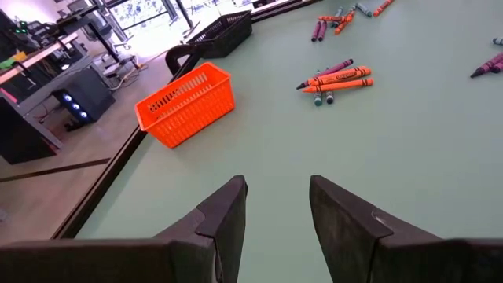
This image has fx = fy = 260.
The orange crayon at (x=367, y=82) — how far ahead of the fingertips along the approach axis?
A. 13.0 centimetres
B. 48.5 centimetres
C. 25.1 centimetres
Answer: C
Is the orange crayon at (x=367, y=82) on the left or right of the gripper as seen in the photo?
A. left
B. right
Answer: B
